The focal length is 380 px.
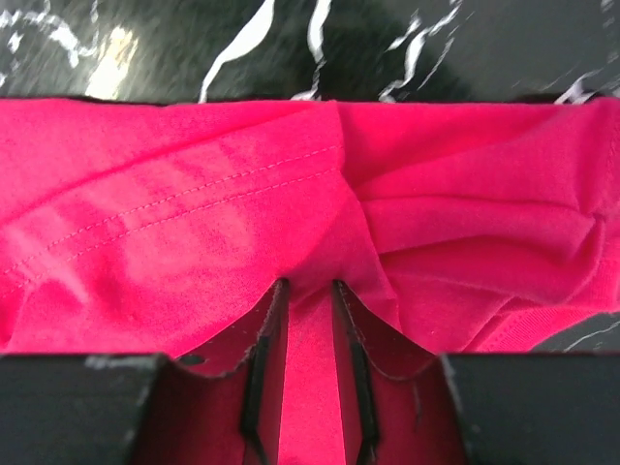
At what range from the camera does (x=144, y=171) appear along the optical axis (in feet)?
0.419

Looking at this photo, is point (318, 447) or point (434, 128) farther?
point (318, 447)

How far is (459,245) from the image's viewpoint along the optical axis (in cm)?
13.6

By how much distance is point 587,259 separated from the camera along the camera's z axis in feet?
0.429

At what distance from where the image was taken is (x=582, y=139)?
12.1 centimetres

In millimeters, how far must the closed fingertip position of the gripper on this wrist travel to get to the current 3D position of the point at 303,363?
36

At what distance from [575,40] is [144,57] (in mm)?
134

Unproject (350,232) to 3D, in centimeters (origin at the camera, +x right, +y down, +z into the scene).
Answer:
(1.3, -0.1, 13.2)

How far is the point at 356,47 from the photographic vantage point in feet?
0.383

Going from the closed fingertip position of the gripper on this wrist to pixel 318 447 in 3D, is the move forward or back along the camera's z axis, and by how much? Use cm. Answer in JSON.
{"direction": "forward", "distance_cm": 3.1}

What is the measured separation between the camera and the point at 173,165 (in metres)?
0.127

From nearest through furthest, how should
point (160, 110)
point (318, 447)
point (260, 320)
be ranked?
point (260, 320)
point (160, 110)
point (318, 447)

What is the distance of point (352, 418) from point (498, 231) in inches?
3.18

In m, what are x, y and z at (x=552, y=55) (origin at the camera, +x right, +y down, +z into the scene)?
(0.075, -0.057, 0.118)

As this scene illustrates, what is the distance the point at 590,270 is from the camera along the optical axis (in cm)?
13.1

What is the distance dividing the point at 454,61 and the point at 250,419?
0.116 meters

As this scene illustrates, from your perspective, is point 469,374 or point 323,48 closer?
point 469,374

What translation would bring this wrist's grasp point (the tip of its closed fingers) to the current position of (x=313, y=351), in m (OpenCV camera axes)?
(0.002, 0.028, 0.009)

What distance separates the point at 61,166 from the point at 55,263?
37mm

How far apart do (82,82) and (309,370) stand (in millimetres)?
135

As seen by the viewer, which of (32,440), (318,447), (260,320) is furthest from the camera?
(318,447)

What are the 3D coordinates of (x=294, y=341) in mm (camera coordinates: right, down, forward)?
(-8, 43, 156)

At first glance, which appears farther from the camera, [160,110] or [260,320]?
[160,110]

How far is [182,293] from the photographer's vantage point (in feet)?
0.471

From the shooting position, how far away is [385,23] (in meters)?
0.114

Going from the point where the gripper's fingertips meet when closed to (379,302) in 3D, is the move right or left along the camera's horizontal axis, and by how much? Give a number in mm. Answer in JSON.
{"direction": "right", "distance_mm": 26}

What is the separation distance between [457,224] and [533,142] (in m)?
0.035
